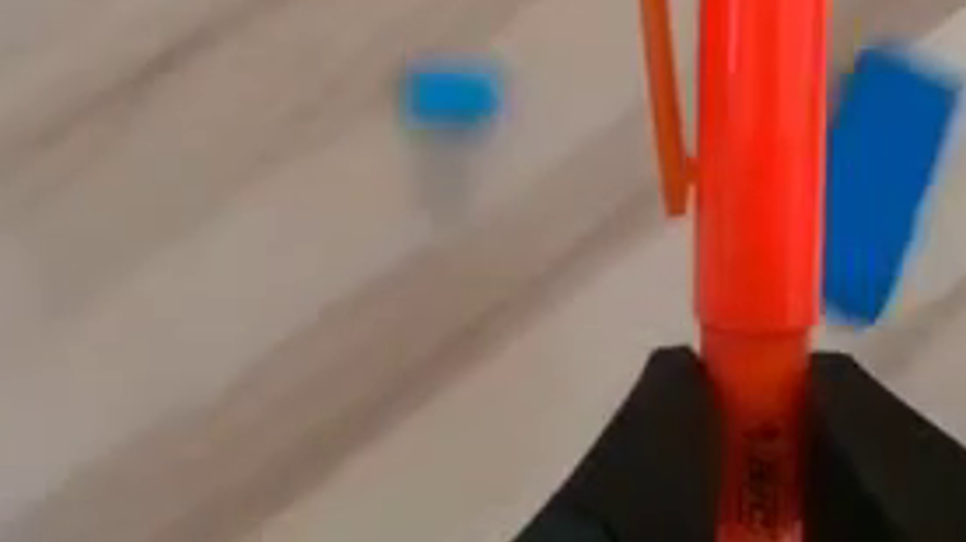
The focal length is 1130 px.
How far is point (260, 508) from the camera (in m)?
0.18
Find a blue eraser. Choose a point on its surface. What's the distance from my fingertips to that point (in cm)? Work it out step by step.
Where the fingertips would meet: at (743, 393), depth ≈ 10.9 cm
Blue eraser: at (890, 110), depth ≈ 20.4 cm
Ahead = object depth - fingertip depth = 20.4 - 10.9 = 9.5 cm
Right of the fingertips ≈ 3.6 cm
Down from the fingertips ≈ -3.5 cm
Total distance = √(ahead² + right² + down²) = √(9.5² + 3.6² + (-3.5)²) = 10.7 cm
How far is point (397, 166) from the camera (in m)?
0.19
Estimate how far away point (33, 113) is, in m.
0.18
